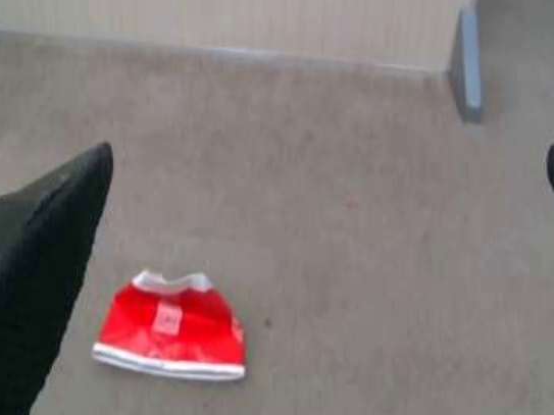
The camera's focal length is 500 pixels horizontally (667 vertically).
| real distance the spot at (338,192) to the wrapper at pixel (171,326) | 12.0 inches |
| distance from the spot at (194,362) to the spot at (340,244) | 9.2 inches |
| lens-to-spot at (194,362) distance | 21.4 inches |
| the spot at (340,244) depth | 26.7 inches |
| lens-to-wrapper at pixel (171,326) distance | 21.9 inches |
